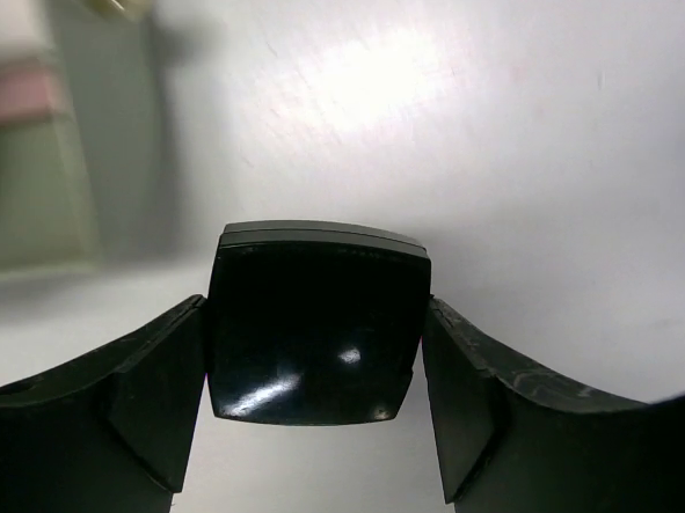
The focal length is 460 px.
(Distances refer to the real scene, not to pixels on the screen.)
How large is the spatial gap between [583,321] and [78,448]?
0.24m

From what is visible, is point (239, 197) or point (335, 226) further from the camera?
point (239, 197)

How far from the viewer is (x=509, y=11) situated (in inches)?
8.67

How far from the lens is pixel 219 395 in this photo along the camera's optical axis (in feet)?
0.48

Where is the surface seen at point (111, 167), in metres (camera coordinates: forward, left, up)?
(0.185, 0.095, 0.037)

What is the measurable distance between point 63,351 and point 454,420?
273mm

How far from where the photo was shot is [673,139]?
0.22 m

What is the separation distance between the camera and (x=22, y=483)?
0.06 metres

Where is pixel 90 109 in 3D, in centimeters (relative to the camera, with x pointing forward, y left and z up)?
(17.0, 9.6, 5.6)

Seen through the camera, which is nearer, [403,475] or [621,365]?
[621,365]

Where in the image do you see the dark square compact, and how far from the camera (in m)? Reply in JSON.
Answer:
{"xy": [314, 310], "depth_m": 0.139}

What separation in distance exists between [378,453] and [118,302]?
0.18 m

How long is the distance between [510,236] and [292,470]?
0.630 ft

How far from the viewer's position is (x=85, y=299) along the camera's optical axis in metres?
0.28

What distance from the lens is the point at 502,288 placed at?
0.25m

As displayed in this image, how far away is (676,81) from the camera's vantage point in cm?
21.7

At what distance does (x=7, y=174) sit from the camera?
0.775 feet

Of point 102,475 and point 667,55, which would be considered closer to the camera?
point 102,475
